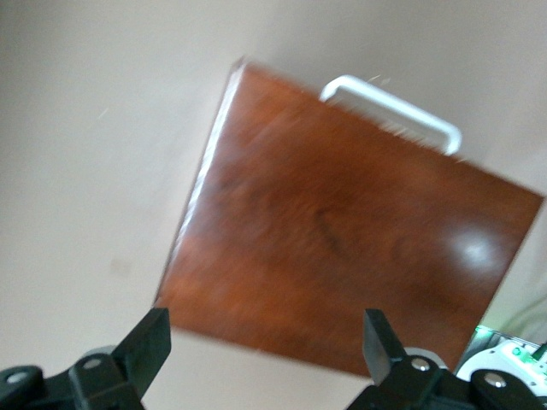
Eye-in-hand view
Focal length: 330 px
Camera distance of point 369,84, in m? roughly 0.498 m
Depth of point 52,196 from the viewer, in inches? roughly 18.7 in
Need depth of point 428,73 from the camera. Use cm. roughly 50.6 cm
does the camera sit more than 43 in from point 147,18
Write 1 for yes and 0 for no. 0
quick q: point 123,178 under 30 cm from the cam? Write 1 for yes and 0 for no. 0
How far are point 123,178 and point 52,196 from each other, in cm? roughly 10.4 cm
